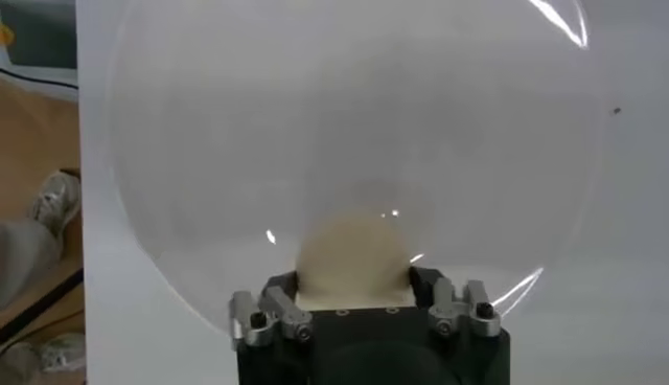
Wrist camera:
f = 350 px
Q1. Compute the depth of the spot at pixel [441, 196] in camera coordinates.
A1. 24.9 cm

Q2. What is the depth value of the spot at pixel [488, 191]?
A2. 25.0 cm

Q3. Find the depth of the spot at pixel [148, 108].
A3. 22.7 cm

